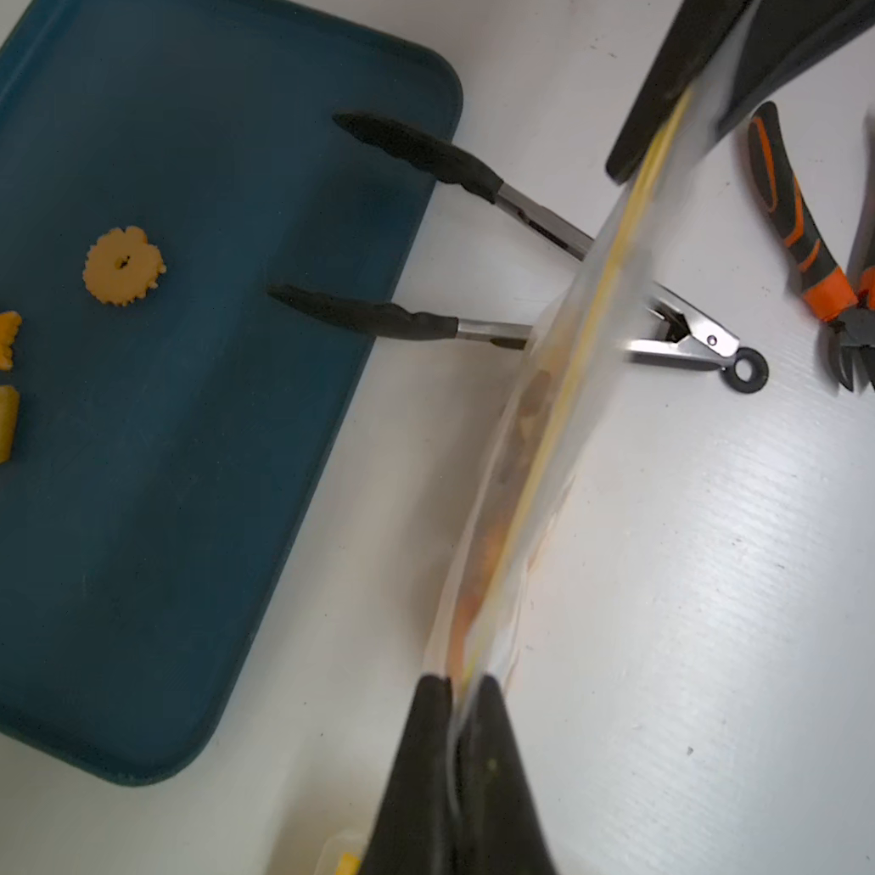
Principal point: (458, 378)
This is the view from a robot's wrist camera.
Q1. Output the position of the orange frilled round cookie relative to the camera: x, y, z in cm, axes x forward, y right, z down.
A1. 30.9, -18.2, -6.0

